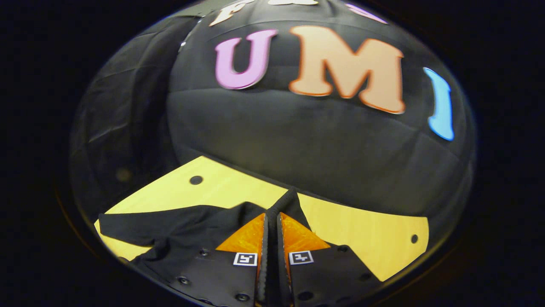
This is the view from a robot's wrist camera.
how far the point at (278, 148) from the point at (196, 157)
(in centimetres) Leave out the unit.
50.9
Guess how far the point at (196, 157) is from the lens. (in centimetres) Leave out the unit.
73.1
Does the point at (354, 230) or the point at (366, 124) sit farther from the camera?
point at (366, 124)
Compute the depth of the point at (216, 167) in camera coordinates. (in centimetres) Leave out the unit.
49.2
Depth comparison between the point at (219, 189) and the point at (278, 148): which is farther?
point at (278, 148)
